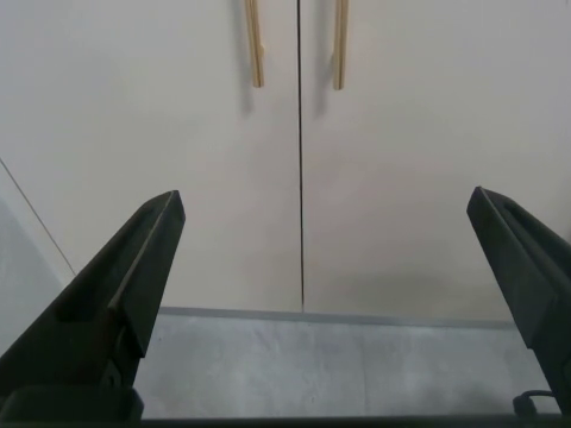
**Order the surface at 188,102 and the surface at 378,277 by distance to the camera: which is closest?
(A) the surface at 378,277 (B) the surface at 188,102**
(B) the surface at 188,102

**Is the surface at 264,213 located more distant from the camera compared to the cabinet doors @ 301,143?
(A) Yes (B) No**
(A) Yes

**How far does the camera sit from the surface at 71,149?
(A) 476mm (B) 281mm**
(A) 476mm

**What's the depth to the surface at 333,282?
(A) 933mm (B) 601mm (C) 387mm**
(B) 601mm

**Can you tell if the surface at 337,175 is more than 300mm away from the camera?
(A) Yes (B) No**
(A) Yes

**The surface at 444,215 — depth?
(A) 177mm (B) 490mm (C) 349mm (D) 248mm**
(B) 490mm

